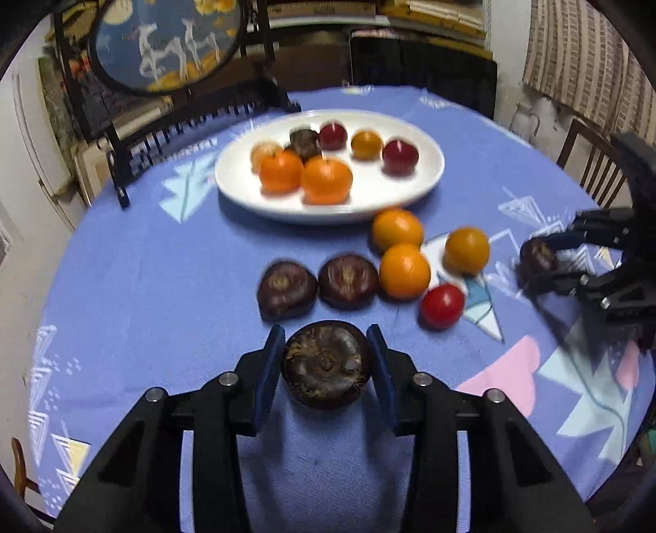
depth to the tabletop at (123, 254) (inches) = 9
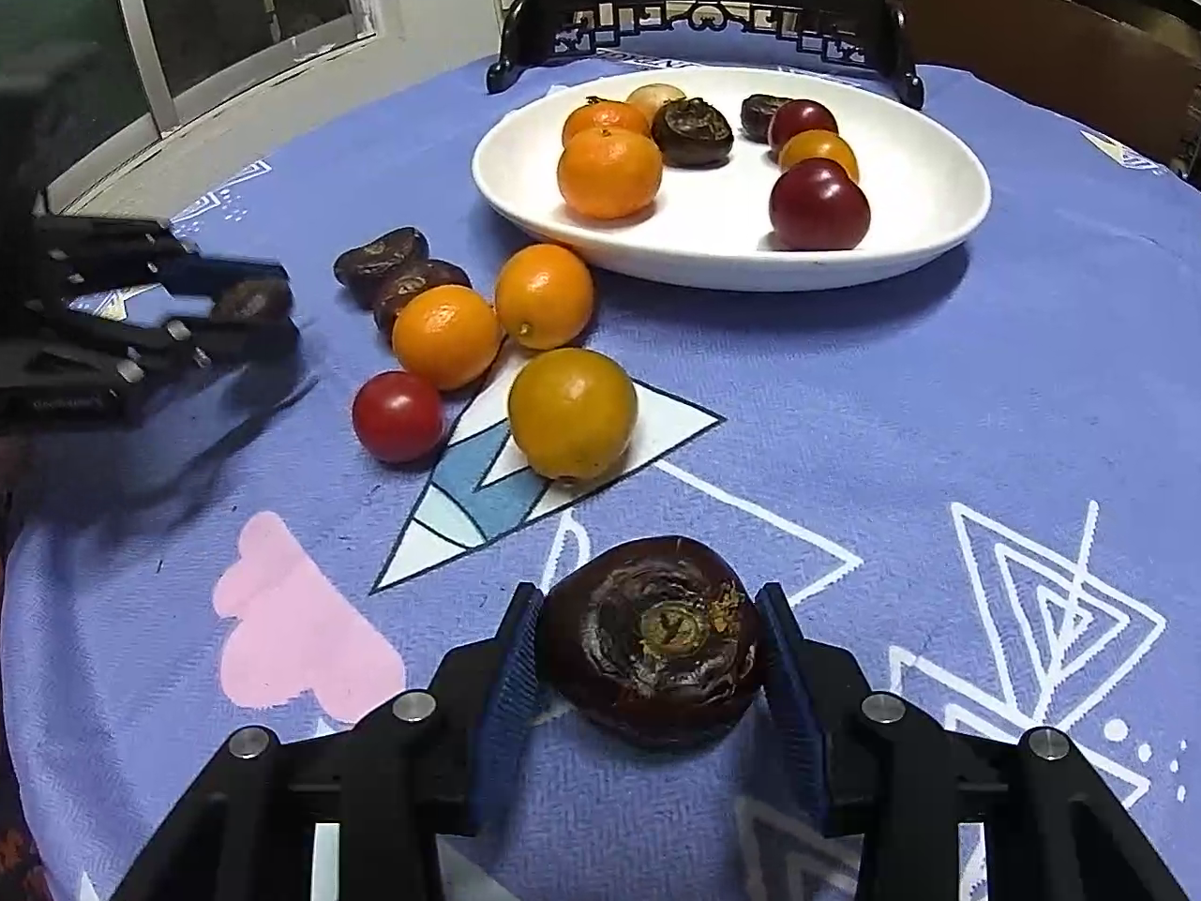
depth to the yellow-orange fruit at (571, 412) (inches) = 6
